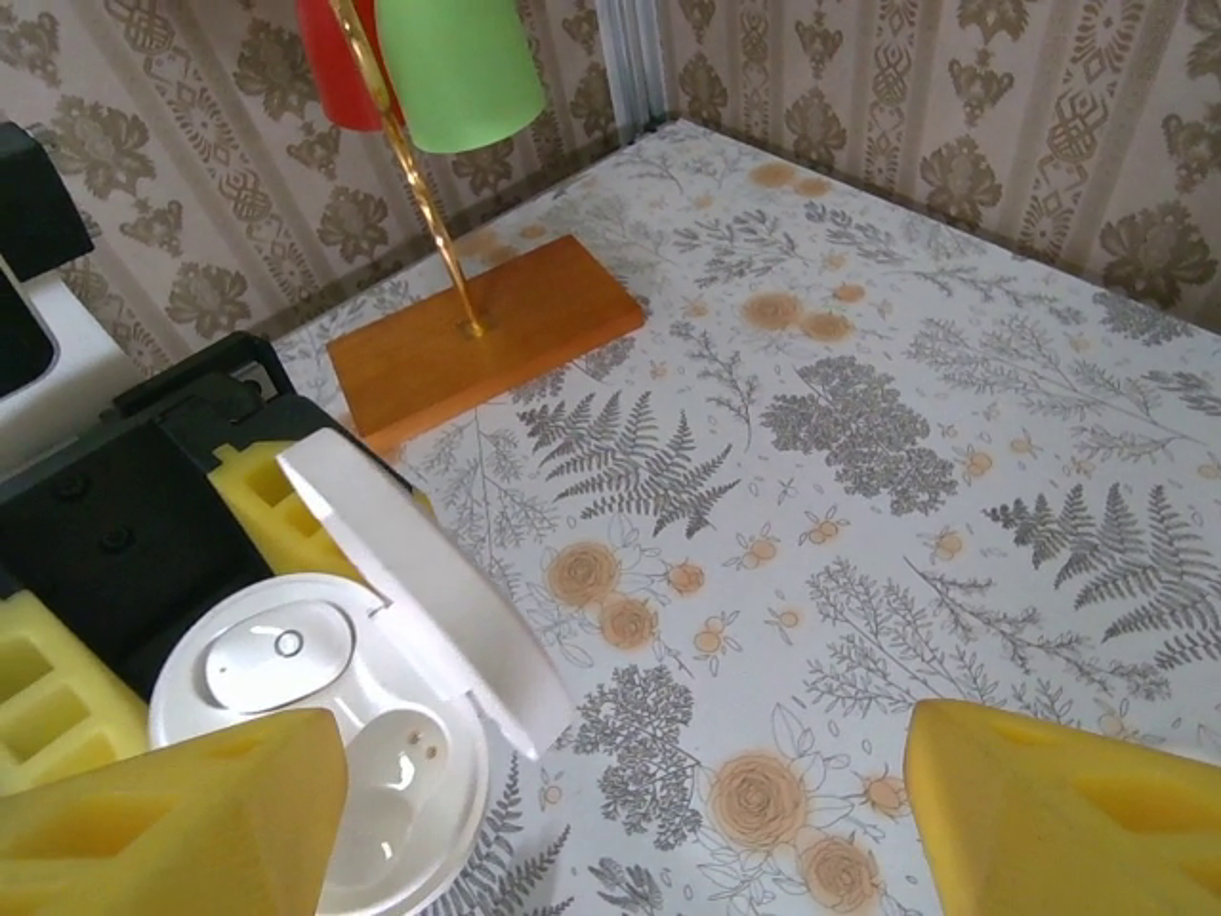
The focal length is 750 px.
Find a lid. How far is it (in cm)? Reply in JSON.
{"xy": [468, 640], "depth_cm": 9.0}
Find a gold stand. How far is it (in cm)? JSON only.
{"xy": [416, 367], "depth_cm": 52.8}
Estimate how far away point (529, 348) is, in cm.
52.1
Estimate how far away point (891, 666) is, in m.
0.349
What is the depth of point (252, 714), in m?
0.112
